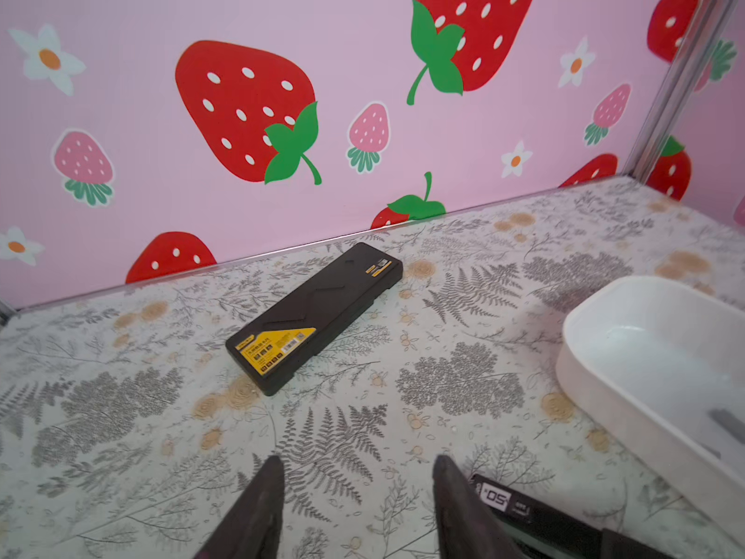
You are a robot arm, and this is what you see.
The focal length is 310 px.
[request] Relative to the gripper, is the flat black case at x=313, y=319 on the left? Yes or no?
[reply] yes
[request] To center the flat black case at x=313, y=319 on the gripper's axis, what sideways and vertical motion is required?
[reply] 55 mm left, 116 mm down
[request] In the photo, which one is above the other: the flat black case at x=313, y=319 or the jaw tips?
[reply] the flat black case at x=313, y=319
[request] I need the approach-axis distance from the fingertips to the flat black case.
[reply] 275 mm
